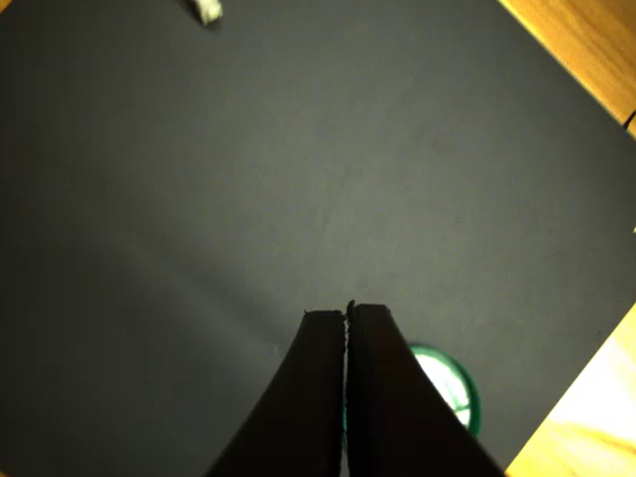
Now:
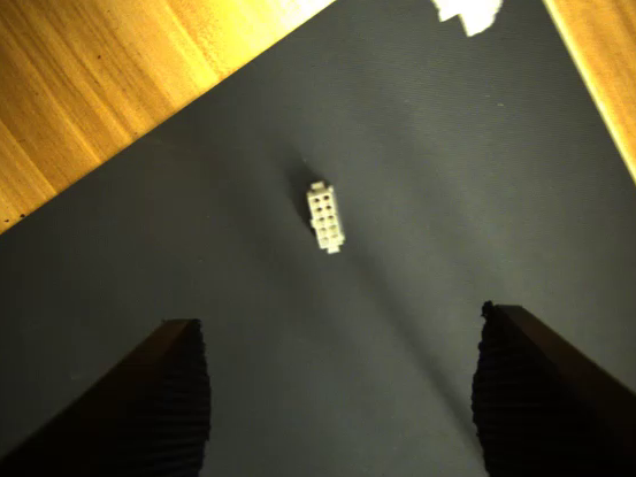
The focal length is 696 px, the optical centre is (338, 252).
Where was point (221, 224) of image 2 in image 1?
out of view
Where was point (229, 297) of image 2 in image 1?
[144, 7]
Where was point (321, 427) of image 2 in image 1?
[259, 109]
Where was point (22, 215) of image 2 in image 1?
out of view
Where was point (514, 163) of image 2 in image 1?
out of view
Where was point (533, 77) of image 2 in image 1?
out of view
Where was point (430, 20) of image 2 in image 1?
out of view
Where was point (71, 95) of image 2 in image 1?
out of view
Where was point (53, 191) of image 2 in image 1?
out of view
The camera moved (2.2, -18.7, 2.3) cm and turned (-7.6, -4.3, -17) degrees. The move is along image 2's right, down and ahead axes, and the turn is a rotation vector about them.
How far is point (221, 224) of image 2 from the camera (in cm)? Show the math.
Match in image 1: out of view, so can't triangulate
Depth by eye ≈ 27.5 cm
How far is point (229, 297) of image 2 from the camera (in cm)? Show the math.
Match in image 1: (144, 7)
Lens distortion: small
With the camera's turn undone = (144, 7) rotated by (7.6, 4.3, 17) degrees = (286, -139)
Shift in y = -139 − 297 = -436 px
Pixels from centre = -139 − 252 = -391 px
Depth = (focal length × move down − pixels from centre × move ahead) / shift = (696 × (-18.7) − (-391) × 2.3) / (-436) = (-13015.2 − (-899.3)) / (-436) = -12115.9 / (-436) = 27.8 cm
